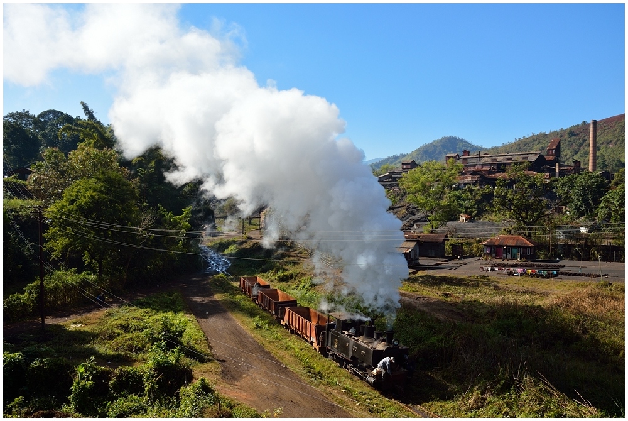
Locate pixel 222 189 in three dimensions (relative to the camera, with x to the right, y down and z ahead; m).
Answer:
(-8.38, -1.93, 35.78)

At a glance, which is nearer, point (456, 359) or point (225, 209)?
point (456, 359)

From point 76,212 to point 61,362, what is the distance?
2080 cm

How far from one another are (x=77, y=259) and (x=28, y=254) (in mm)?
3984

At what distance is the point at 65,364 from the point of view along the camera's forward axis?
53.8 feet

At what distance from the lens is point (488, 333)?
2130cm

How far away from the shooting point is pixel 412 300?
30484 mm

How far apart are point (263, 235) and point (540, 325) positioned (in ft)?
114

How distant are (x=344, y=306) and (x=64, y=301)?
2172 centimetres

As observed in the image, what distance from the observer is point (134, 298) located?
1339 inches

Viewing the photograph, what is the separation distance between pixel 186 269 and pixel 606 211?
56.1m

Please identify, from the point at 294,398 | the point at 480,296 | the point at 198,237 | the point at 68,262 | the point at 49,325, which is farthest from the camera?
the point at 198,237

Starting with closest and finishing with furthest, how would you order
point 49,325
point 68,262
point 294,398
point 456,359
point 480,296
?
point 294,398
point 456,359
point 49,325
point 480,296
point 68,262

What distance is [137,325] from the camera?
24125 mm

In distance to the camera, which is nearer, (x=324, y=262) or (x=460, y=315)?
(x=460, y=315)

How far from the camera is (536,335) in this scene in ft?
71.8

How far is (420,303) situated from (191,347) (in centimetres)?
1680

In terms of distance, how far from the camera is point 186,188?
55.8 metres

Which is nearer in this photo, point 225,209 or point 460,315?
point 460,315

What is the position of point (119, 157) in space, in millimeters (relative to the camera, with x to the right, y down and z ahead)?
(-28498, -7780, 57219)

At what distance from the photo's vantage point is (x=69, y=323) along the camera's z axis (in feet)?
83.6

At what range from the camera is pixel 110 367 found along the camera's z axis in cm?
1798

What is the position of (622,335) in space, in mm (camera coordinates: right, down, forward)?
(16782, 6778, 21219)
